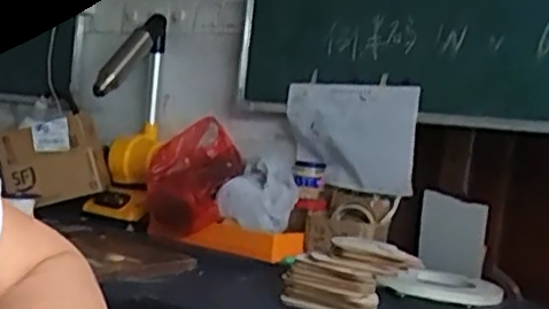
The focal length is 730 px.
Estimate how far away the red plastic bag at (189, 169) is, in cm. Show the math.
Edges: (195, 121), (194, 232)
Real span ≈ 23.7 cm
Apparent span = √((195 − 194)² + (232 − 121)²) = 111 px
Distance from the camera = focal length × real span / apparent span = 730 × 23.7 / 111 = 155.9 cm
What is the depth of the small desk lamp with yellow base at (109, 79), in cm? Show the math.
Edges: (153, 14), (141, 184)
Real span ≈ 40.4 cm
Apparent span = √((153 − 141)² + (184 − 14)²) = 170 px
Distance from the camera = focal length × real span / apparent span = 730 × 40.4 / 170 = 173.5 cm
